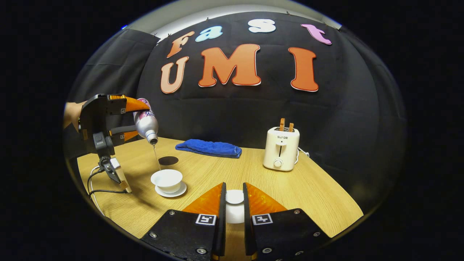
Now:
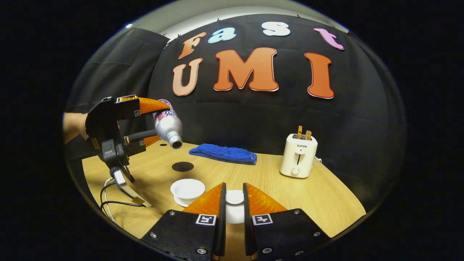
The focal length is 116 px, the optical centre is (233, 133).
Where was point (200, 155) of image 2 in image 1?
[186, 150]
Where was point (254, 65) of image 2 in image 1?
[237, 61]
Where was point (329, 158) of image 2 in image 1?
[317, 152]
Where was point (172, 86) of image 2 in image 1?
[160, 84]
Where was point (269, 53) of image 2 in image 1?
[252, 49]
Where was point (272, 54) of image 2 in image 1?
[255, 50]
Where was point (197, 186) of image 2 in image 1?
[175, 176]
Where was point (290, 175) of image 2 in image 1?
[272, 168]
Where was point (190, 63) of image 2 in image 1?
[177, 62]
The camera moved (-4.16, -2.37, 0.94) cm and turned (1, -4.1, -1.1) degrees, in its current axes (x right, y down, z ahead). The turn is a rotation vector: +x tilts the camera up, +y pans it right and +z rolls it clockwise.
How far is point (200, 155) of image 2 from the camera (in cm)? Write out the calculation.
In image 1: (186, 150)
Lens distortion: small
Corrected for the turn = (186, 150) rotated by (-1, 4.1, 1.1) degrees = (195, 151)
Parallax in x = 195 − 200 = -5 px, too small to triangulate
Estimated depth ≈ 60.1 cm
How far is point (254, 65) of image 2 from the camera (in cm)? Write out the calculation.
In image 1: (237, 61)
Lens distortion: too large to triangulate
Estimated depth ≈ 50.6 cm
